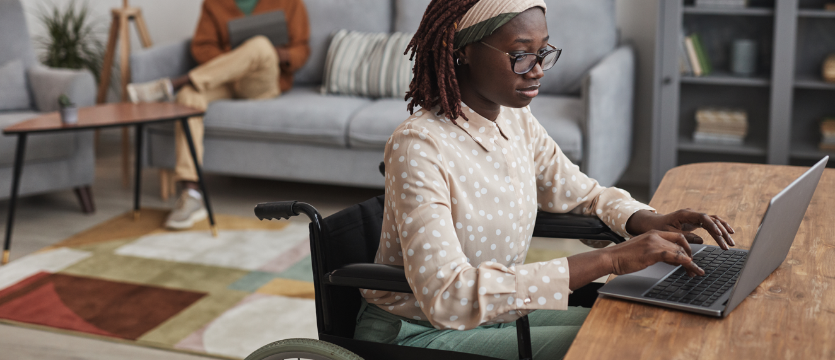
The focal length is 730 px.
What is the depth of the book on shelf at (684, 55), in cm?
328.9
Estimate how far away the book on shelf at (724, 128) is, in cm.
332.0
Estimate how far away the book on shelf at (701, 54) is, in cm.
329.9
